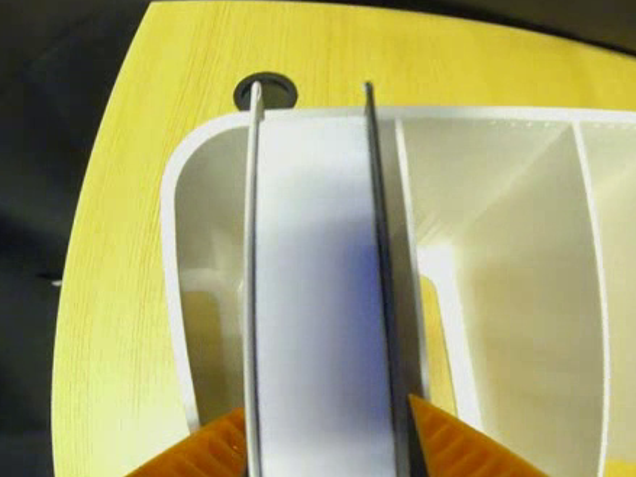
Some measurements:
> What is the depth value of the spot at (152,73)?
Approximately 0.403 meters
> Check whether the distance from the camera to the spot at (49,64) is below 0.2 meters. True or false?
False
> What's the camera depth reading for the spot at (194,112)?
Approximately 0.395 meters
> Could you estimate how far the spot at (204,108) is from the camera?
Approximately 0.396 meters
